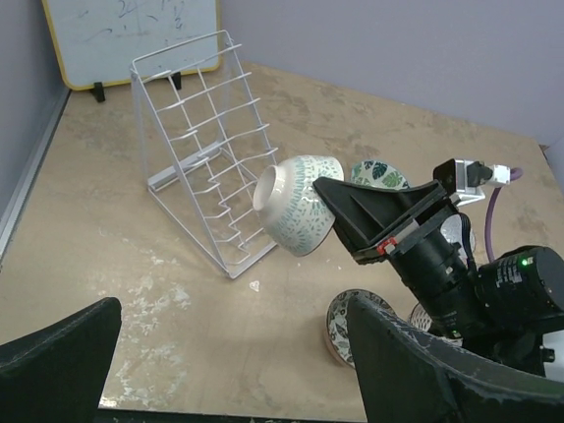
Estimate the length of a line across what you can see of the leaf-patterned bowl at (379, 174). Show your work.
True size: about 10.3 cm
Opposite edges: (352, 169), (405, 178)
Size in the image = sqrt((405 - 352)^2 + (178 - 169)^2) = 54 px
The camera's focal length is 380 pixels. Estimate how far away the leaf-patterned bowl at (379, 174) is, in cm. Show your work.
Distance from the camera = focal length * true size / size in the image = 380 * 10.3 / 54 = 72.5 cm
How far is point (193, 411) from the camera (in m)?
0.465
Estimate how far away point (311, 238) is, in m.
0.383
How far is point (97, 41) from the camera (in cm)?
61.4
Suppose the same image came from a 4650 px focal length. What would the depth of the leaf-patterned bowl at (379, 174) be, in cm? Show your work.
Distance from the camera = focal length * true size / size in the image = 4650 * 10.3 / 54 = 886.9 cm
